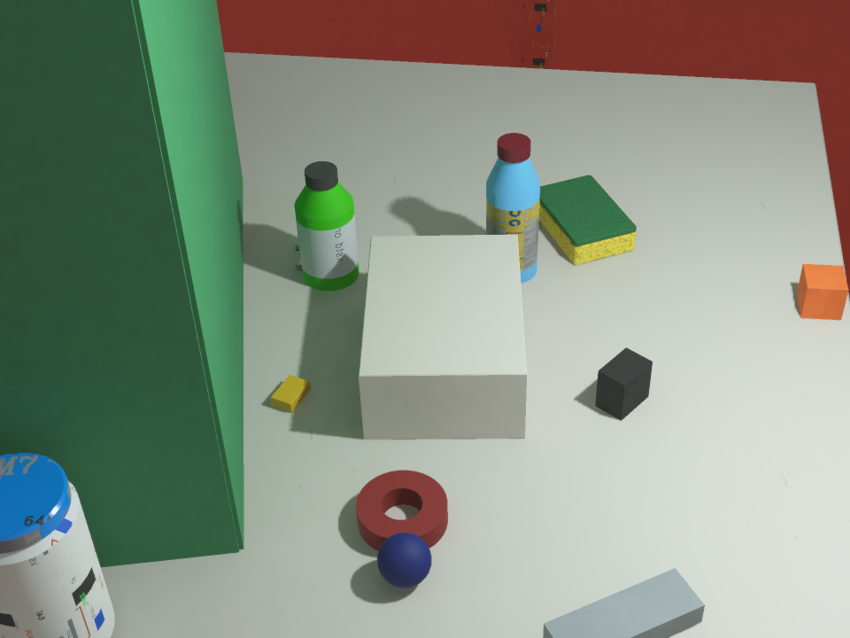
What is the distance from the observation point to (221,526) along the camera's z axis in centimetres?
90.8

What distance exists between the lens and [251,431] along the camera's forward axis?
102.7 cm

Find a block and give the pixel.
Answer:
(822,291)

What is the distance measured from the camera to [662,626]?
0.85m

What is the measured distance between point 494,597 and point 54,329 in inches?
14.33

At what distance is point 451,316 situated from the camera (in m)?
1.02

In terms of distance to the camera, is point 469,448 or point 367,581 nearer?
point 367,581

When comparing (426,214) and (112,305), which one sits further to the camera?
(426,214)

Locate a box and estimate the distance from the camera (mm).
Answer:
(444, 338), 1001 mm

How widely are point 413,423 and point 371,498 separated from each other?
87 millimetres

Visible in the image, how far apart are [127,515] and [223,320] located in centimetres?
16.3

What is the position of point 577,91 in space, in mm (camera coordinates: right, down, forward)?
(180, -268, 1448)

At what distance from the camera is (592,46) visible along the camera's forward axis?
116.59 inches

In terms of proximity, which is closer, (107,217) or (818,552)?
(107,217)

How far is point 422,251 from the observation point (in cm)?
109.4

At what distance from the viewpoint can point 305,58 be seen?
153.0 centimetres

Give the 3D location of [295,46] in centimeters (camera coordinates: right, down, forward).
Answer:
(-31.8, -66.8, 300.7)

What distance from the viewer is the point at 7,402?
80.8 centimetres

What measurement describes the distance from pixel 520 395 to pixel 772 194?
44.9 cm
